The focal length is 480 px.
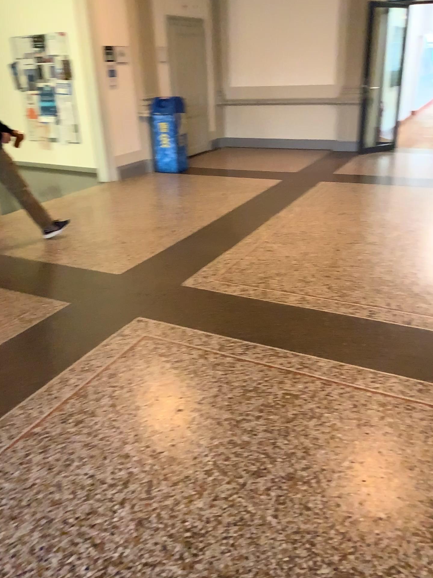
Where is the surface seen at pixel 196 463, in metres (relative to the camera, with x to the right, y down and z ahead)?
(-0.08, 0.70, 1.95)

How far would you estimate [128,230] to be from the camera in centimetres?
480

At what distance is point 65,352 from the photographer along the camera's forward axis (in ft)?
9.02

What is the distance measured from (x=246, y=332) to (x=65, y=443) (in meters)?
1.22

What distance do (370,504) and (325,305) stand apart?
62.1 inches

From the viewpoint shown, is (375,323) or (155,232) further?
(155,232)

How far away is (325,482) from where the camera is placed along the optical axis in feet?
6.02

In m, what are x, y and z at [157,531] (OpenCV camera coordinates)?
(-0.20, 0.84, 1.67)

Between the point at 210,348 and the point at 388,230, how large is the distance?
2.60 m

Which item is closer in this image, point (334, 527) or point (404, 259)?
point (334, 527)

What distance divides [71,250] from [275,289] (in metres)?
2.00

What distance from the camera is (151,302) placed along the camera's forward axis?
10.8ft

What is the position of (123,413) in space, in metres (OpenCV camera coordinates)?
(-0.43, 0.58, 2.24)

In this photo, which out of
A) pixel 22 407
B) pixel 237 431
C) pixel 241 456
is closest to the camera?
pixel 241 456

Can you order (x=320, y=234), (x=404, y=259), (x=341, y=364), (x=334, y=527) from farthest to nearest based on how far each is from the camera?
(x=320, y=234) > (x=404, y=259) > (x=341, y=364) > (x=334, y=527)

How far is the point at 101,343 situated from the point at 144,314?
1.34ft

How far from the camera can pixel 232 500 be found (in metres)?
1.78

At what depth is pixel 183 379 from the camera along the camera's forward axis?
2.47 m

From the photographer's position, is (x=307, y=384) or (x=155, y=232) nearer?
(x=307, y=384)

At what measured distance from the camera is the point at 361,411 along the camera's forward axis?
220cm

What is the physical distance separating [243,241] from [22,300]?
1.95 metres

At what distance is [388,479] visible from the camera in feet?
6.03

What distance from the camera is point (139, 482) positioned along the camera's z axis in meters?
1.88
